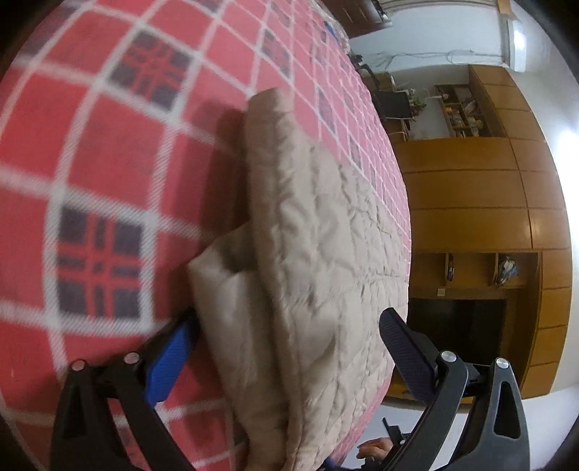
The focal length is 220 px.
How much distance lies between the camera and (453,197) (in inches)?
72.57

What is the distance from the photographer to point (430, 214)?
2011 mm

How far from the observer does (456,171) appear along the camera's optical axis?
1822 millimetres

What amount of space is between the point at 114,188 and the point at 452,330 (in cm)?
341.7

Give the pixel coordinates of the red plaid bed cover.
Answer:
[94, 152]

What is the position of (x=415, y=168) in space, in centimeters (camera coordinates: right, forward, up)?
(141.2, 213.5, 85.2)

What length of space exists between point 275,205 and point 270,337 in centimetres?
7.4

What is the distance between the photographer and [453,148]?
6.020 ft

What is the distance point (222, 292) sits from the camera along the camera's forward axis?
105mm

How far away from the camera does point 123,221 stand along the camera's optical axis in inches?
3.41

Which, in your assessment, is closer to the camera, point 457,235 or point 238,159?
point 238,159

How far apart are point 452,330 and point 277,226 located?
10.945 ft

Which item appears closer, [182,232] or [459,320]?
[182,232]

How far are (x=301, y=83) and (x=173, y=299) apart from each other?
0.258 metres

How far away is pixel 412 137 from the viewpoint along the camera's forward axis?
103.30 inches

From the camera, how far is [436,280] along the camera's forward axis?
208.8 centimetres

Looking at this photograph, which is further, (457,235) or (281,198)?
(457,235)

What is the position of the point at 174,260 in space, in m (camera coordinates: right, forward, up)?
(-0.064, 0.111, -0.009)
